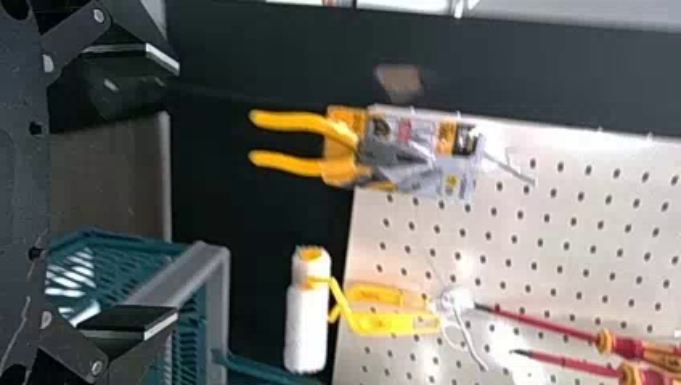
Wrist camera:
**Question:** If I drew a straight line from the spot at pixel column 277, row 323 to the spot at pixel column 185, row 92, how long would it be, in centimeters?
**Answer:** Close to 34.9 cm.

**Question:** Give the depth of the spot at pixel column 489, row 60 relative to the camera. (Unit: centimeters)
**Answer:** The depth is 41.1 cm.

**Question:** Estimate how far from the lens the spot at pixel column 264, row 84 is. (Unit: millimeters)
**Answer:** About 443 mm from the camera.

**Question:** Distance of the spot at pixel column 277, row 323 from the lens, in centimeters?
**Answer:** Its depth is about 51.0 cm.

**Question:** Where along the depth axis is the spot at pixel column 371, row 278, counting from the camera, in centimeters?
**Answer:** Somewhere near 41.9 cm.

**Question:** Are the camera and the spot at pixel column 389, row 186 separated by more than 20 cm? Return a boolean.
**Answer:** true

